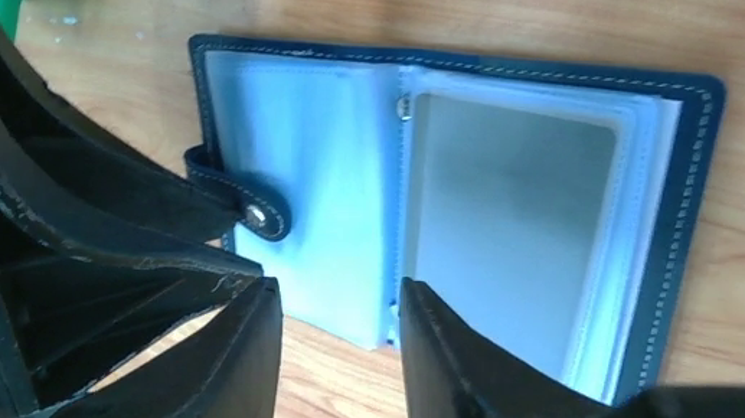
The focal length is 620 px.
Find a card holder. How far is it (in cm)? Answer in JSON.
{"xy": [494, 178], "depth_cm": 17.0}
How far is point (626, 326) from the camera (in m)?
0.17
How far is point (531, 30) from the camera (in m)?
0.16
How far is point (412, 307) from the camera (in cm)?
12.6
